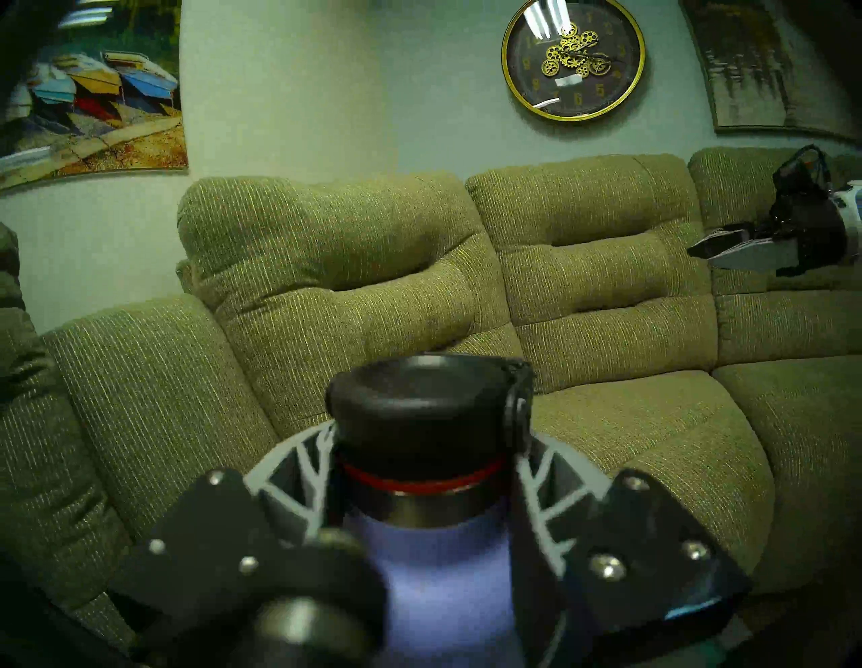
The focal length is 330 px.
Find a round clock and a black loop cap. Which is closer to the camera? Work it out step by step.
Round clock: pixel (573, 56), depth ≈ 113.2 cm
Black loop cap: pixel (420, 416), depth ≈ 8.4 cm
Depths: 8.4 < 113.2
Answer: black loop cap
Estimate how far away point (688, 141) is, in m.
1.07
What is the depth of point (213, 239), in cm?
53.0
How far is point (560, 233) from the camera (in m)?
0.94
